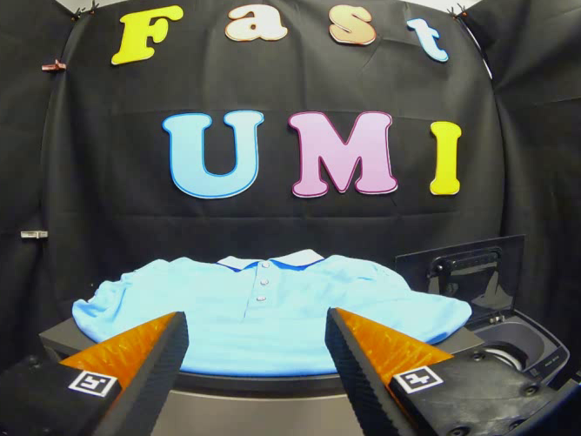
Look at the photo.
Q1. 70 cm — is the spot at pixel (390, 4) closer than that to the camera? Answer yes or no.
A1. no

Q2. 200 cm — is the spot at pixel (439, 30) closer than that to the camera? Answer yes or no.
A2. yes

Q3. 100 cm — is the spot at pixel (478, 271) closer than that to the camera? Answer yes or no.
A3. yes

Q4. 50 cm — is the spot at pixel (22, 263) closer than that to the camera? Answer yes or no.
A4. no

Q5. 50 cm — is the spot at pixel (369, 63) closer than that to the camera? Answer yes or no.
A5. no

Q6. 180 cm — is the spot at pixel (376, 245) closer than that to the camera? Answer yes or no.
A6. yes

